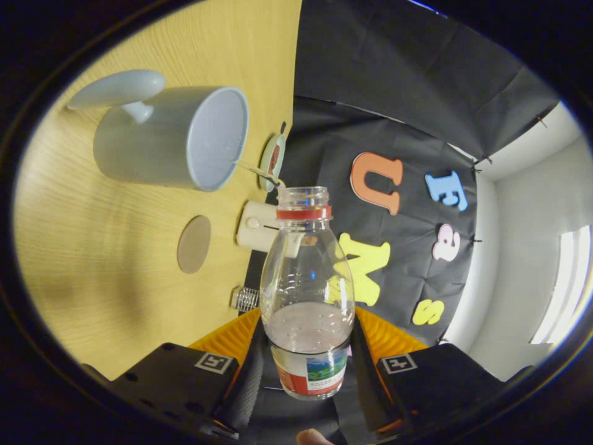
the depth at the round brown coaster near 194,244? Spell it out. twelve inches
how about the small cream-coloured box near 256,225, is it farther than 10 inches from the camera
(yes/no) yes
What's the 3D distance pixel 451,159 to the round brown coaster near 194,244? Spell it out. sixty-one inches
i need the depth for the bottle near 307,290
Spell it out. four inches
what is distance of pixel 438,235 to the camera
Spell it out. thirty-nine inches
